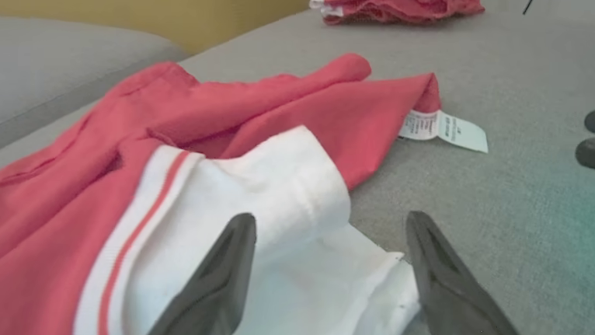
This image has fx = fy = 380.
The depth of the point at (592, 197) is 20 centimetres.
Seen from the camera, the point at (284, 286) lies at a depth of 15 centimetres.
From the lens, the point at (276, 276) is about 15 centimetres away.
In camera coordinates, the point at (337, 143) has a depth of 22 centimetres.
